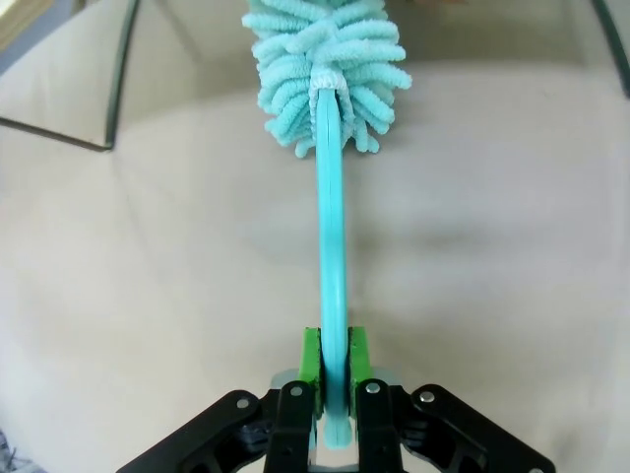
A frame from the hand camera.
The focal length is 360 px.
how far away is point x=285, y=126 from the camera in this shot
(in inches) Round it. Point x=285, y=126 sits about 6 in away.
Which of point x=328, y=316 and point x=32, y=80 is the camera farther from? Point x=32, y=80 sits farther back.
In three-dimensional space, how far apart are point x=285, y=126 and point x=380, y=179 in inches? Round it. It comes to 3 in.
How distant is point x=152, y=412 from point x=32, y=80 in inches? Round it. Just about 17 in.
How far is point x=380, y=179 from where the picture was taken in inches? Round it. Maybe 8 in.
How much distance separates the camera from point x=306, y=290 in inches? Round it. Depth: 8 in.
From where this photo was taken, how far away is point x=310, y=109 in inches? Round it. Somewhere near 6 in.
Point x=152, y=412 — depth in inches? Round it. Looks like 10 in.
